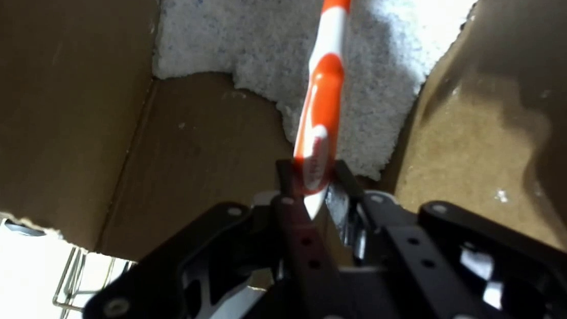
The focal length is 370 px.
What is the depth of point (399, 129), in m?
0.235
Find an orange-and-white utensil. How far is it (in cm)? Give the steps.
Position in the image: (315, 151)
Endpoints: (309, 81), (342, 85)
Size in pixels = √((342 - 309)² + (85 - 81)²) = 33 px
Actual size ≈ 1.3 cm
Distance from the camera = focal length × actual size / size in pixels = 370 × 1.3 / 33 = 14.6 cm
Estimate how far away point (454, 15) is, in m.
0.203
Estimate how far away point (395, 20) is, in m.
0.209
